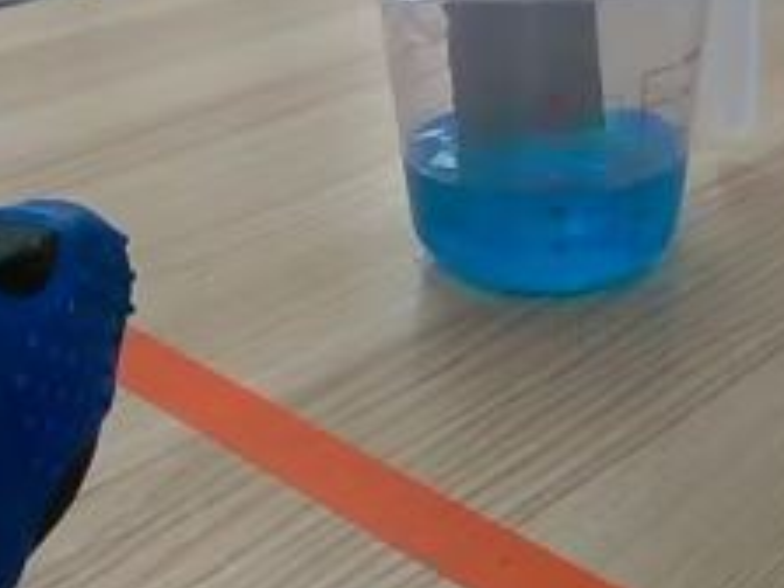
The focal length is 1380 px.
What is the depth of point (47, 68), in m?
0.586
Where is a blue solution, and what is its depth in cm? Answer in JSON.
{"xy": [544, 211], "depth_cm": 35.9}
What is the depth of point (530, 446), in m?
0.311
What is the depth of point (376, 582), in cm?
26.8
